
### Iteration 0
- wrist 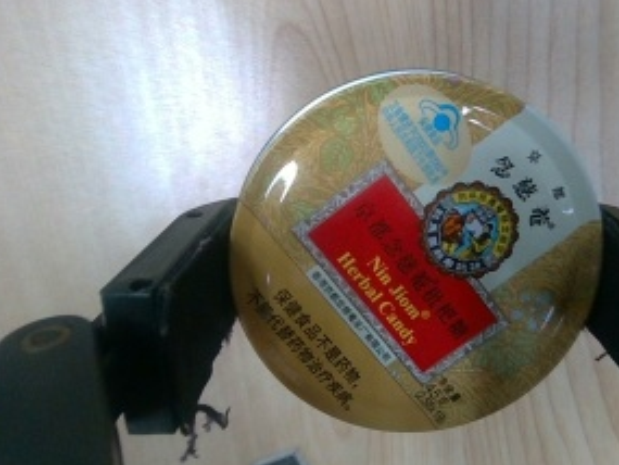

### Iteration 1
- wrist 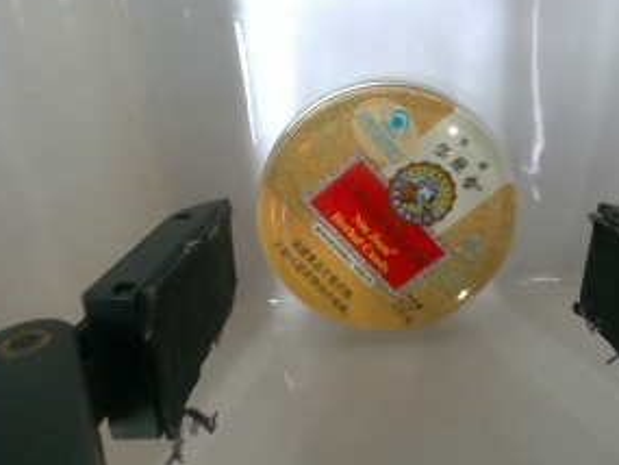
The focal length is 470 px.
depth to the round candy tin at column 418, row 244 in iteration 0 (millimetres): 83
